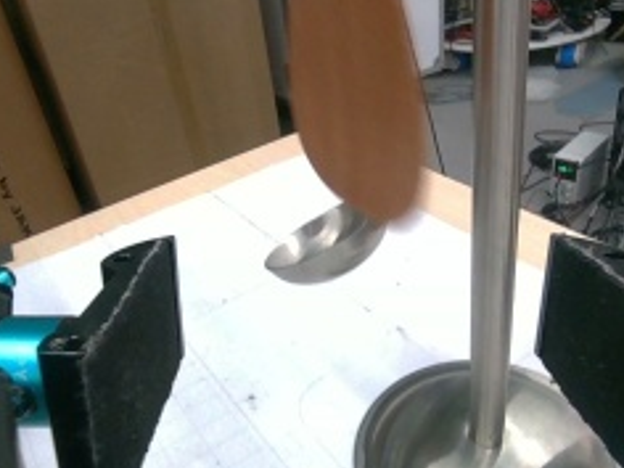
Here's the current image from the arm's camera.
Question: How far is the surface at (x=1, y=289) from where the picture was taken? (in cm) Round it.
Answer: Roughly 34 cm.

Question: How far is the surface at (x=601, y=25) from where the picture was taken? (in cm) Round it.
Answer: Roughly 273 cm.

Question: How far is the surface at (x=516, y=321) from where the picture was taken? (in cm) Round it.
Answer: Roughly 41 cm.

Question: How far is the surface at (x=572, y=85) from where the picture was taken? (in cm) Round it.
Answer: Roughly 248 cm.

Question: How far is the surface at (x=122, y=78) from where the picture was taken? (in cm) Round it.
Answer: Roughly 178 cm.

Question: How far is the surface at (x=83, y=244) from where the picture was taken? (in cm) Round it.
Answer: Roughly 59 cm.

